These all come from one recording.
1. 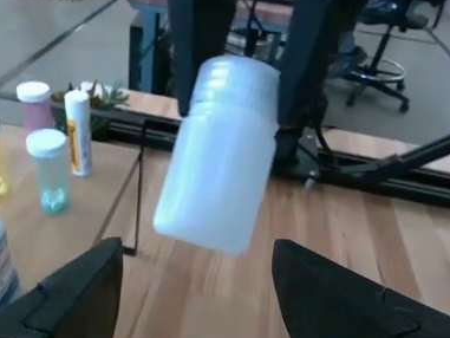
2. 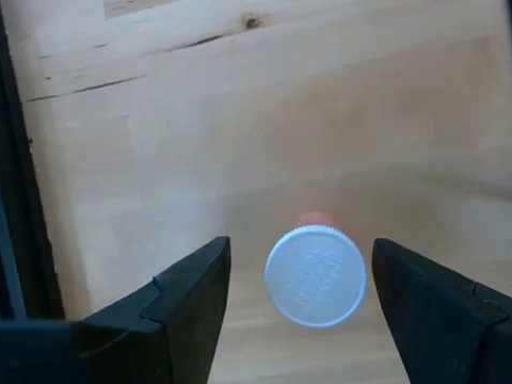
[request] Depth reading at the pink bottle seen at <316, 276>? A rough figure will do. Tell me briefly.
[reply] Maybe 9 centimeters.
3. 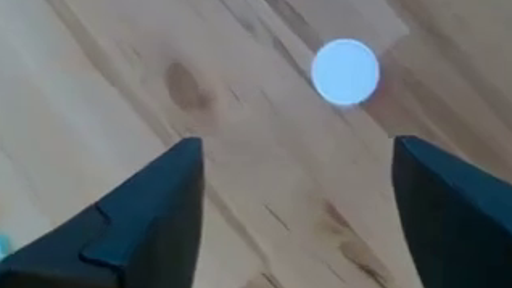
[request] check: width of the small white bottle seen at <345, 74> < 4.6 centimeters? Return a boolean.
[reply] True
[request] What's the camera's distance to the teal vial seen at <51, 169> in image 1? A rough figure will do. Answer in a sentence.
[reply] The depth is 27 centimeters.
